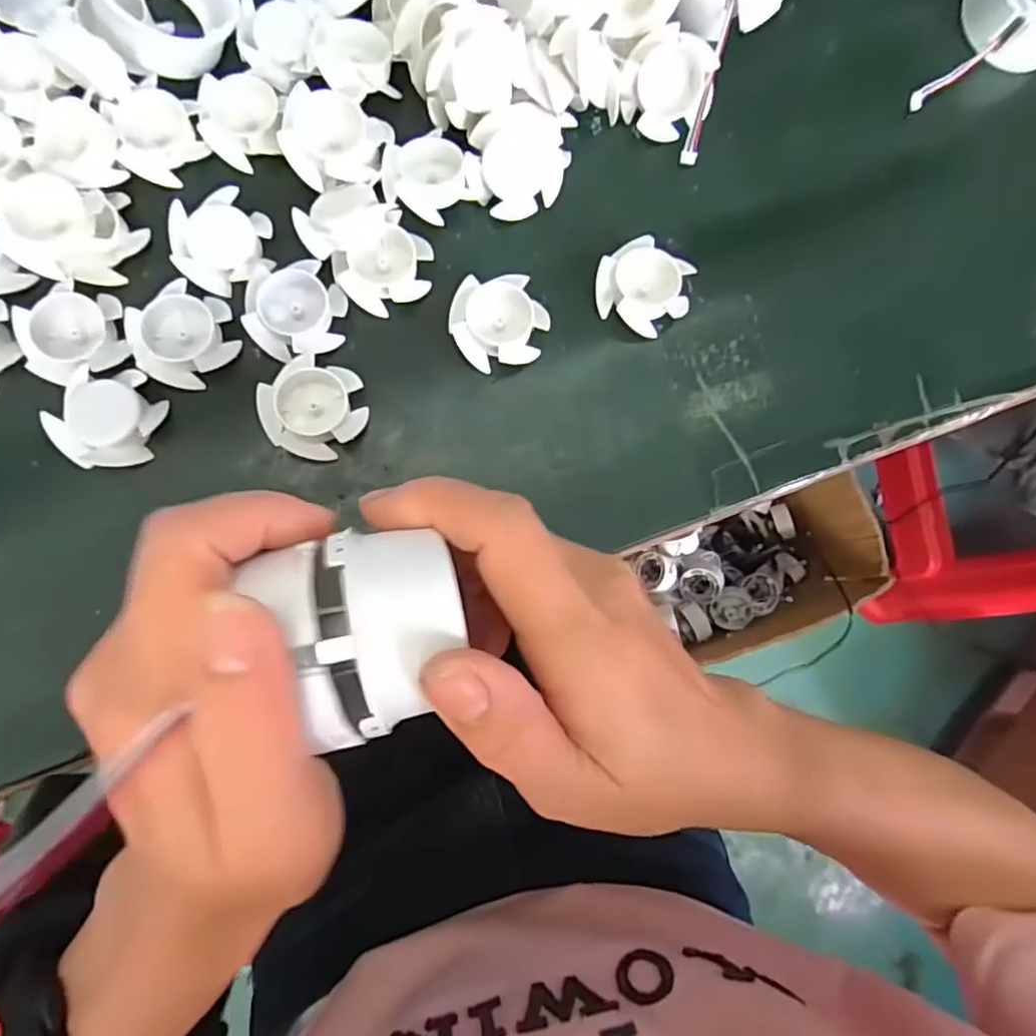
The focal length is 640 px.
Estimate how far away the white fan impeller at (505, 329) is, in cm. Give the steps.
Edges: (448, 324), (550, 324)
Real span: about 4.4 cm
Apparent span = 550 - 448 = 102 px
Depth = focal length * real span / apparent span = 640 * 4.4 / 102 = 27.6 cm
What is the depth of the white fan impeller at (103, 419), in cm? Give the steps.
Edges: (39, 416), (166, 416)
Real span: about 5.0 cm
Apparent span = 166 - 39 = 127 px
Depth = focal length * real span / apparent span = 640 * 5.0 / 127 = 25.2 cm
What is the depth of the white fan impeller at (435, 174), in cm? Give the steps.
Edges: (381, 182), (484, 182)
Real span: about 4.4 cm
Apparent span = 484 - 381 = 103 px
Depth = focal length * real span / apparent span = 640 * 4.4 / 103 = 27.3 cm
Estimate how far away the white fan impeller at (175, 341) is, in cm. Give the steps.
Edges: (150, 301), (204, 389)
Real span: about 4.2 cm
Apparent span = sqrt((204 - 150)^2 + (389 - 301)^2) = 103 px
Depth = focal length * real span / apparent span = 640 * 4.2 / 103 = 26.1 cm
